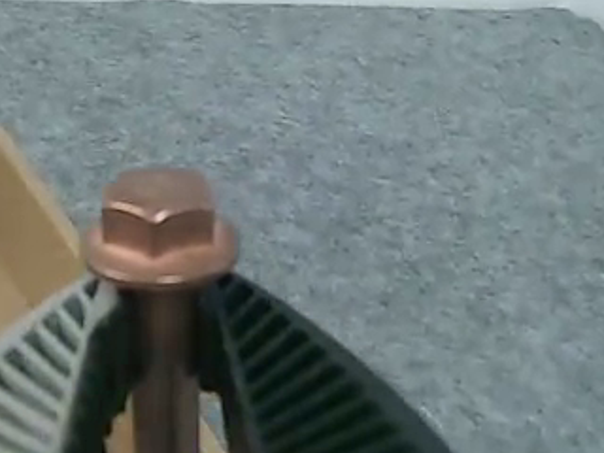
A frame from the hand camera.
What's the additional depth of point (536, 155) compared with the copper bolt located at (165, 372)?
Around 412 mm.

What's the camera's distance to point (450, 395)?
Around 345 mm.

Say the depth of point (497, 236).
Around 444 mm.

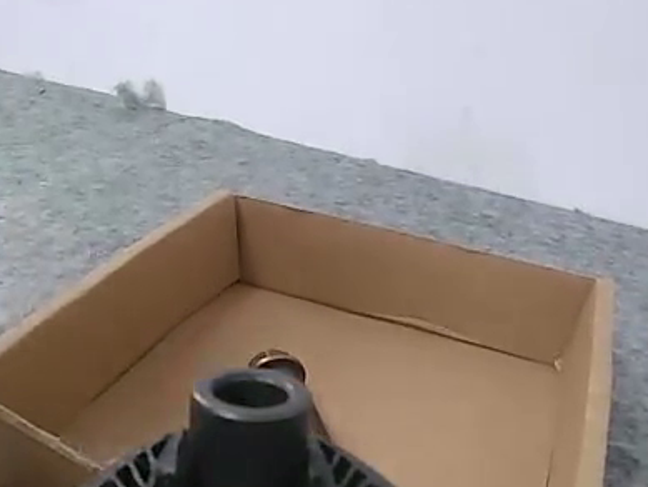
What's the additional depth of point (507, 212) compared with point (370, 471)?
Around 311 mm.

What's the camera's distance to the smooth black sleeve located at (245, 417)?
Around 104 mm.

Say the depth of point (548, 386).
Around 272 mm.

